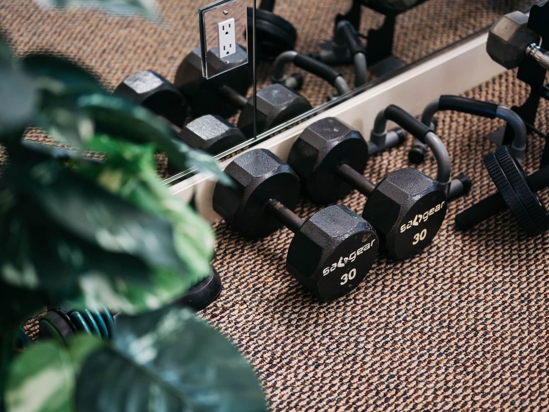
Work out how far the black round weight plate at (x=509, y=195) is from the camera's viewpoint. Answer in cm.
Close to 157.7 cm.

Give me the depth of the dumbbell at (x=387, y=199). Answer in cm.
I'd estimate 153.6 cm.

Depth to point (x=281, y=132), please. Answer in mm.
Somewhere near 1713 mm.

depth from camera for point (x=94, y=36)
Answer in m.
It's roughly 1.859 m from the lens.

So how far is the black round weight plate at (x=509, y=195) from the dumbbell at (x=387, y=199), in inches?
Straight line: 8.1 in.

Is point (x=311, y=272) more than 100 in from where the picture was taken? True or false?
False

